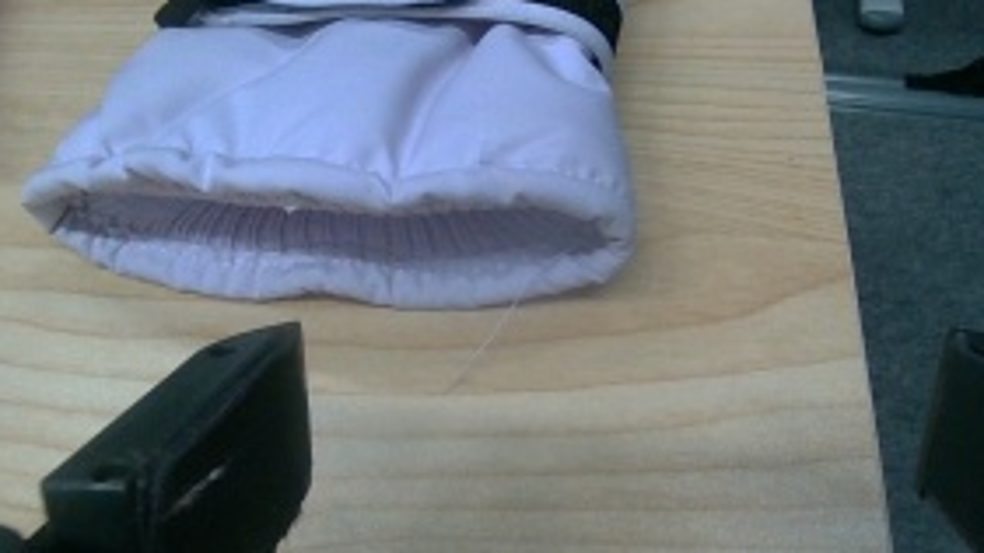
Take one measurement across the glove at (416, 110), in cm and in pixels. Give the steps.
Real span: about 10.0 cm
Edges: (96, 110), (614, 110)
Span in pixels = 614 - 96 = 518 px
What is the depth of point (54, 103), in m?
0.20
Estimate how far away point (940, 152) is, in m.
1.08
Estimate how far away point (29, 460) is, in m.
0.13
